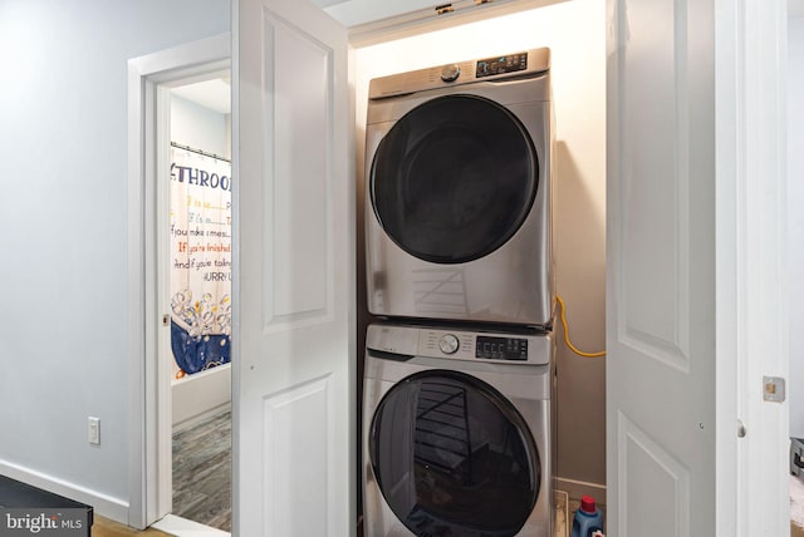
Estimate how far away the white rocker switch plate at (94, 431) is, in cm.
201.8
